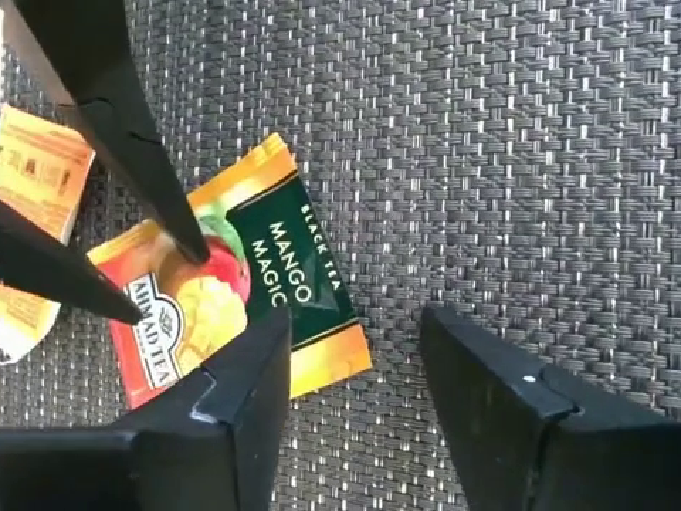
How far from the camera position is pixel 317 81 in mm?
118

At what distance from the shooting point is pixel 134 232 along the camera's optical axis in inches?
5.39

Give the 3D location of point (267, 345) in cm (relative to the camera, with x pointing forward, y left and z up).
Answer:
(8.2, 1.3, -1.6)

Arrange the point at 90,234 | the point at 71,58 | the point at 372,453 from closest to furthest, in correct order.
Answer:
the point at 71,58 < the point at 372,453 < the point at 90,234

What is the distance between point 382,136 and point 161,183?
5.4cm

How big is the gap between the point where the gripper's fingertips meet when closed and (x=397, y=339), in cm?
0.8

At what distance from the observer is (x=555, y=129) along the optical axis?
99 millimetres

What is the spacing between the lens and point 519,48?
0.101m

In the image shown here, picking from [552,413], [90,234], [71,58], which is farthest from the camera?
[90,234]

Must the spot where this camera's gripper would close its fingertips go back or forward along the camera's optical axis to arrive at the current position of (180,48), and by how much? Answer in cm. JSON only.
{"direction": "forward", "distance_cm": 2.4}

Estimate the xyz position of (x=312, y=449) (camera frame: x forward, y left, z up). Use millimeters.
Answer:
(118, 7, -50)

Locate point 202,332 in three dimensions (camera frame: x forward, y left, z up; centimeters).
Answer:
(12.7, 3.9, -2.2)

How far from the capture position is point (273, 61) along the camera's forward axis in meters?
0.122

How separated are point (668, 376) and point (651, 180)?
38 mm

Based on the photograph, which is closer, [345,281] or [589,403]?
[589,403]

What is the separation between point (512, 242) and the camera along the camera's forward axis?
101 millimetres

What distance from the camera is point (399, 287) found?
11.0 centimetres

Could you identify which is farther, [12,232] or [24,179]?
[24,179]

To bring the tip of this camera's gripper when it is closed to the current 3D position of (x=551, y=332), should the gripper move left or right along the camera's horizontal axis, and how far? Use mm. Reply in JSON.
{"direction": "right", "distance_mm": 37}

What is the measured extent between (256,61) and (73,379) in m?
0.115

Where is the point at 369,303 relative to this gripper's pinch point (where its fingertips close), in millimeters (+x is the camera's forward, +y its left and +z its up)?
(3, -1, 7)

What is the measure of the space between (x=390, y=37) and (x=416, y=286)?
0.059m

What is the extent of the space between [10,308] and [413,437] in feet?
0.457

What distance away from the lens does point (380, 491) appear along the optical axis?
0.112 meters

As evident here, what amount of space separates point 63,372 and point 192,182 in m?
0.079

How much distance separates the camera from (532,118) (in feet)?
0.329
